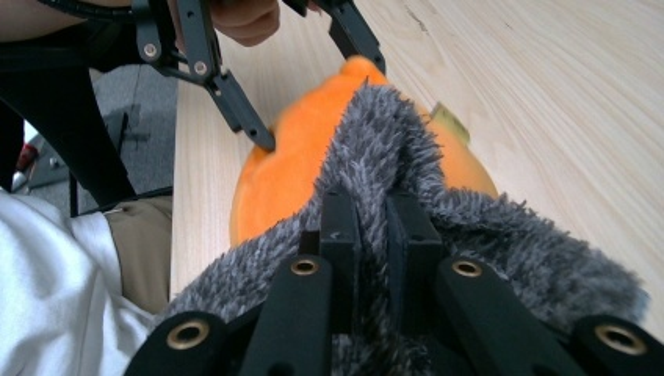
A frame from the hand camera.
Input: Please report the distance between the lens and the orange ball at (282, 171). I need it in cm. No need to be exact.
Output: 12 cm
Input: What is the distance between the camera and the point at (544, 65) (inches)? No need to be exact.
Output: 12 in
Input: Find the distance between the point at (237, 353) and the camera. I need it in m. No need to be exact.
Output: 0.06 m
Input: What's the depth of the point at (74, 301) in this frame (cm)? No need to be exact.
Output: 25 cm
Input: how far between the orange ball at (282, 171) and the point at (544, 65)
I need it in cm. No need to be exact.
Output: 30 cm
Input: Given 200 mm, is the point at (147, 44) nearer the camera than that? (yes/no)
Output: yes
